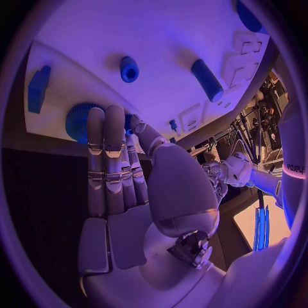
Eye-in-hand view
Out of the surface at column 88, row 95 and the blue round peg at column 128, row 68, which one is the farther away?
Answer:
The surface at column 88, row 95 sits farther back.
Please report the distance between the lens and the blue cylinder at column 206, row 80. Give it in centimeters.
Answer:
I'd say 6 centimeters.
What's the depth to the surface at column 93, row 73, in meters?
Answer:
0.05 meters.
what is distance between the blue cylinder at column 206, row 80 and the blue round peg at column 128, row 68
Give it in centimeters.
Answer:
Close to 7 centimeters.
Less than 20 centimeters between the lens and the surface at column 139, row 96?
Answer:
Yes.
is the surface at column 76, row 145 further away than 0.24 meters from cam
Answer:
No.
